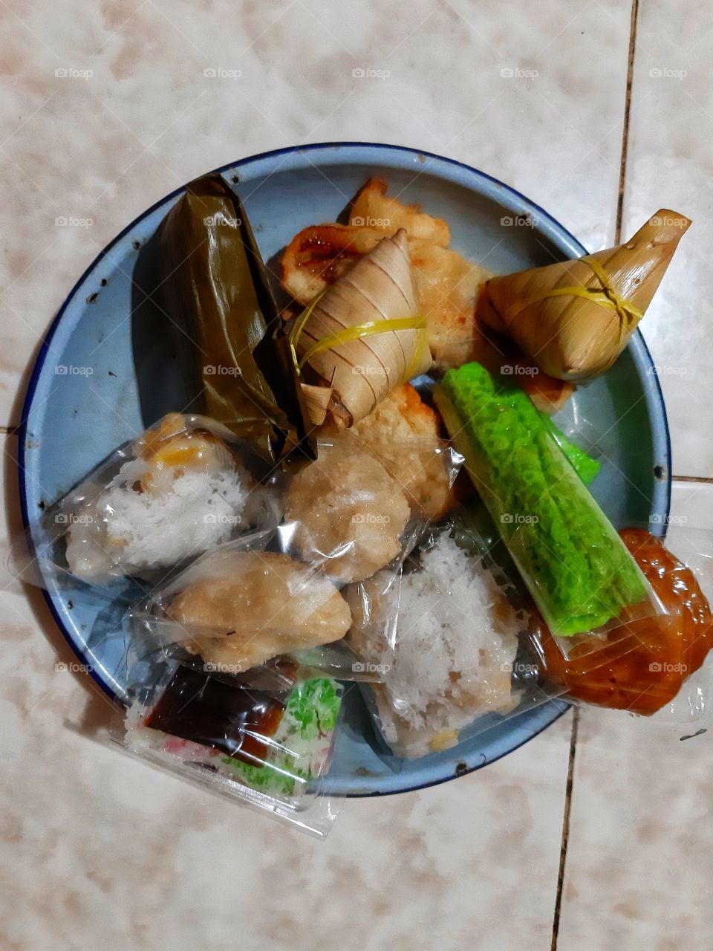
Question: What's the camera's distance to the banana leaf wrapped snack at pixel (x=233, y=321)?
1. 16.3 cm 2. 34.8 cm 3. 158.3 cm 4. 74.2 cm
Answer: 2

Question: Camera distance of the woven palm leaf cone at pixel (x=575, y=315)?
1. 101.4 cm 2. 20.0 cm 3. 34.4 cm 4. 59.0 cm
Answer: 3

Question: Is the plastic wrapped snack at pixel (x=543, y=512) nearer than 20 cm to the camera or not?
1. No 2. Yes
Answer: 1

